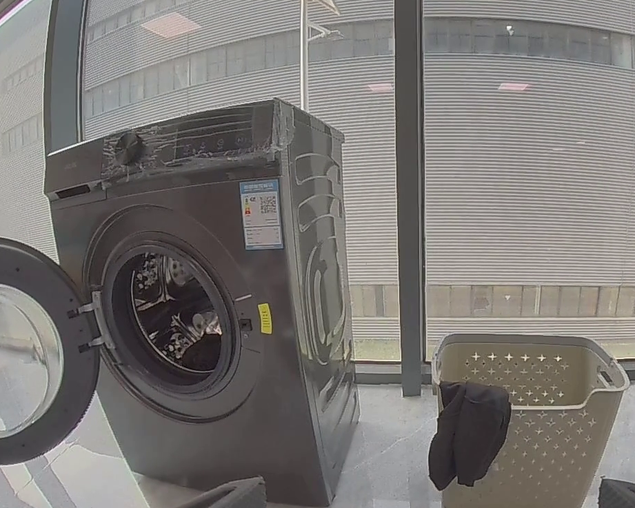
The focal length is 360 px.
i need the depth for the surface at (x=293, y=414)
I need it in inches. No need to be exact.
26 inches
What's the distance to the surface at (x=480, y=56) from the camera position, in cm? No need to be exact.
98 centimetres
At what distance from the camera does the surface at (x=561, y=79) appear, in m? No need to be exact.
0.91 metres
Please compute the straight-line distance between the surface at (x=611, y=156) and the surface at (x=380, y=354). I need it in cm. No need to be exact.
108 centimetres
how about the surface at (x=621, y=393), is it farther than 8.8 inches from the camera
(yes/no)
yes
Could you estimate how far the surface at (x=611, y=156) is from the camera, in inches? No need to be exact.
35 inches
